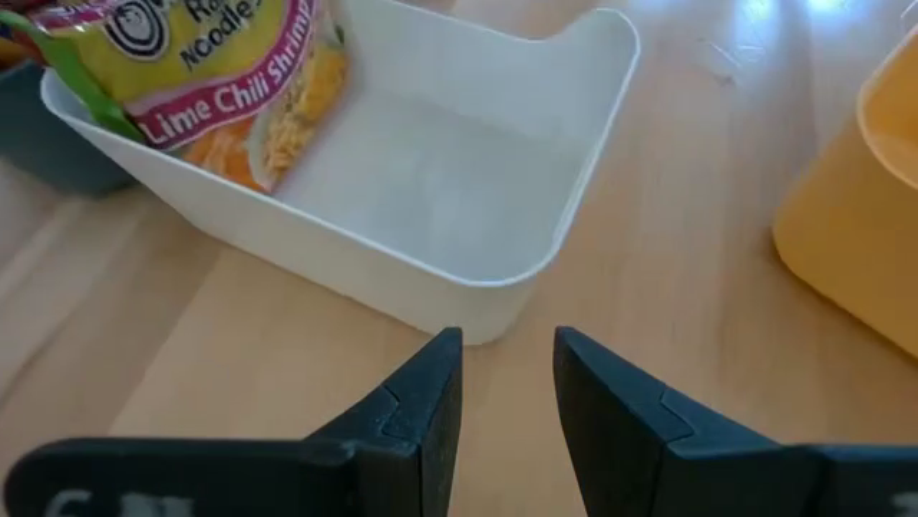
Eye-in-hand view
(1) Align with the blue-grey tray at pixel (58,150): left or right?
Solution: left
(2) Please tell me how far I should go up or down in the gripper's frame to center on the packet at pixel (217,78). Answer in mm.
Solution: up: 62 mm
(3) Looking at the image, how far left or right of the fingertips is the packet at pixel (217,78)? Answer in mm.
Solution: left: 109 mm
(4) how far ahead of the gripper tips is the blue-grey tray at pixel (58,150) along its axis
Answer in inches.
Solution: approximately 4.4 in
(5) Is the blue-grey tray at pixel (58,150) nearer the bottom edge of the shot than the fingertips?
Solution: no
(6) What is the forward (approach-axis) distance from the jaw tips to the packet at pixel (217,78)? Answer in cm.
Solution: approximately 10.1 cm
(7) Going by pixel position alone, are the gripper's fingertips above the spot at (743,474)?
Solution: yes
